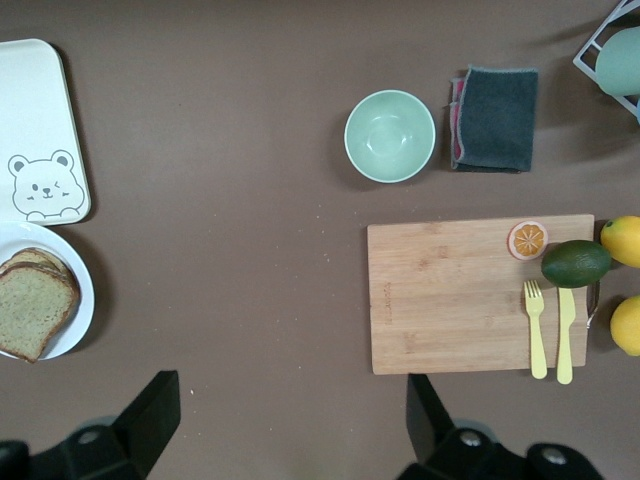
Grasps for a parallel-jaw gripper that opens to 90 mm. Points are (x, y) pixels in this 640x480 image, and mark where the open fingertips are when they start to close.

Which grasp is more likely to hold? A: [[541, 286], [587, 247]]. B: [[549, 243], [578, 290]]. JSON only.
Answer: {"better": "B", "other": "finger_hits_object"}

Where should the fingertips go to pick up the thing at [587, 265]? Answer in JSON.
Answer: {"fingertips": [[545, 282], [600, 242]]}

